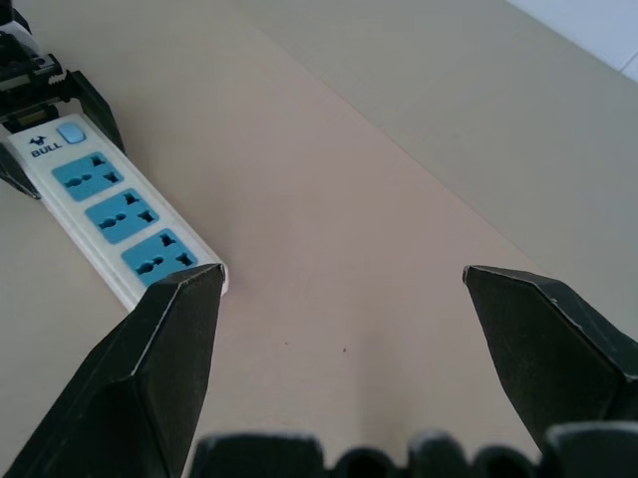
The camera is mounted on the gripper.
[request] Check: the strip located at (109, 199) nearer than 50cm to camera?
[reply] Yes.
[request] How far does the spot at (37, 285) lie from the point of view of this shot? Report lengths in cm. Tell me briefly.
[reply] Close to 25.4cm.
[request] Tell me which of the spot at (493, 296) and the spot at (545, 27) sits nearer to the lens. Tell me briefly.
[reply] Pretty sure it's the spot at (493, 296).
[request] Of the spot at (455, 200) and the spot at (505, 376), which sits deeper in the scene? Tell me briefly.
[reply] The spot at (455, 200) is the more distant one.
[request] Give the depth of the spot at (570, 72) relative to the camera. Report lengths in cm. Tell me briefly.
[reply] Roughly 49.7cm from the viewpoint.
